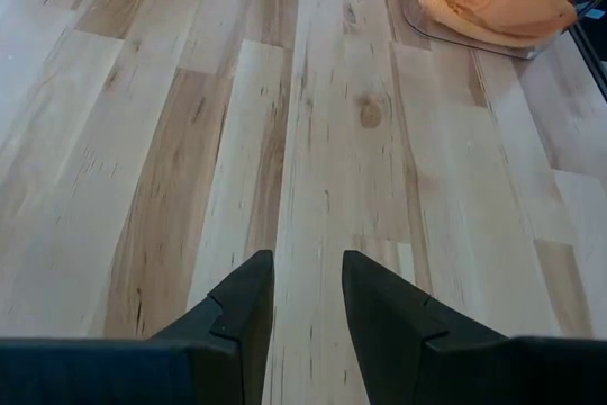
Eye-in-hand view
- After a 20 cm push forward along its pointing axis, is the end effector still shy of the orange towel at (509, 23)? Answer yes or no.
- Yes
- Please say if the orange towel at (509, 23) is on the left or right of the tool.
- From the hand's current position, the orange towel at (509, 23) is to the right.
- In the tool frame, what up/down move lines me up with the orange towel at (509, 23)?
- For the arm to point straight at the orange towel at (509, 23), its up/down shift in the gripper's own frame is 10.2 cm up.
